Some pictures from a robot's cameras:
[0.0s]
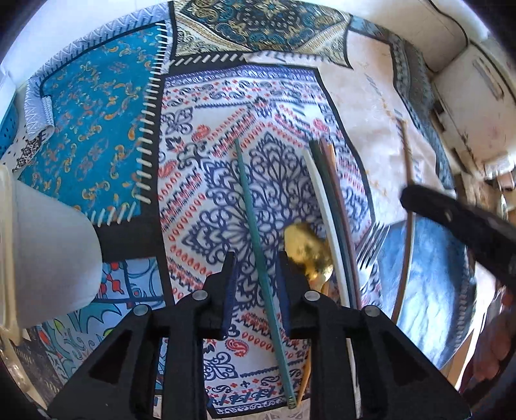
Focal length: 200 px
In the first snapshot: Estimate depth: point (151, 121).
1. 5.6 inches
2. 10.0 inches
1.
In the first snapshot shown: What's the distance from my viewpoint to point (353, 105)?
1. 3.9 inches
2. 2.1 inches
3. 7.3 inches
3.
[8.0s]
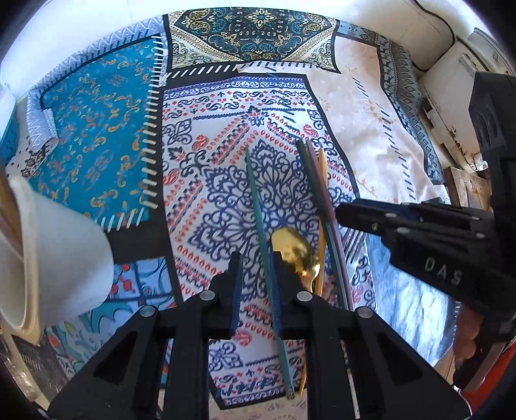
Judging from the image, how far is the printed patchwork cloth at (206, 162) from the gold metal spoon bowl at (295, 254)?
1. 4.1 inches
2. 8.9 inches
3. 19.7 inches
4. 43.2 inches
1.
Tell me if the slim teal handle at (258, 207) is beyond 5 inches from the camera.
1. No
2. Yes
2.
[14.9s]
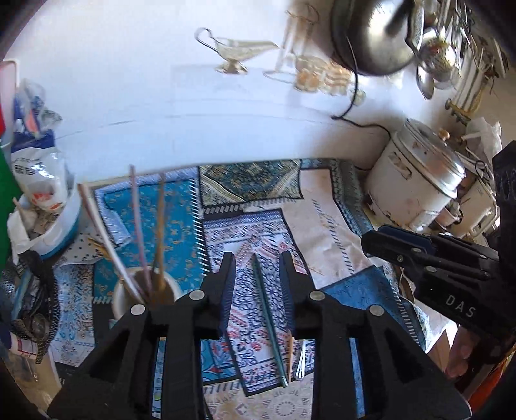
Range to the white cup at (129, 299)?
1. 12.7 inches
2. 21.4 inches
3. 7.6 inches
3.
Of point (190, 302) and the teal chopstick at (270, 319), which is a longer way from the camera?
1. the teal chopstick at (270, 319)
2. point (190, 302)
1.
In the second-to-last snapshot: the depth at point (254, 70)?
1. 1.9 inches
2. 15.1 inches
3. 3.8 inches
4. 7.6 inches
4.
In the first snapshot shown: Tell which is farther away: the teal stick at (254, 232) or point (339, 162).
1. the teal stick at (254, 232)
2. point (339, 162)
2.
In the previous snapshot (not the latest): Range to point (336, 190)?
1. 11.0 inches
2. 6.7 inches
2.
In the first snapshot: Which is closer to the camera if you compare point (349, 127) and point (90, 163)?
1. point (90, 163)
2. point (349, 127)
1.
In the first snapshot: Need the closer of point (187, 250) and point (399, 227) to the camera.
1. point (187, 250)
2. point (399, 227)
1.
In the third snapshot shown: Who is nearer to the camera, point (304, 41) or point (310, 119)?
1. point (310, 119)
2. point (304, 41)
2.
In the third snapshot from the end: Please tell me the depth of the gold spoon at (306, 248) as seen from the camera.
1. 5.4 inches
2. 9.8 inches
1.
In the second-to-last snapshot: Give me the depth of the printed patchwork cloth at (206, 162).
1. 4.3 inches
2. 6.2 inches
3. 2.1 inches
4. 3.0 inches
2.
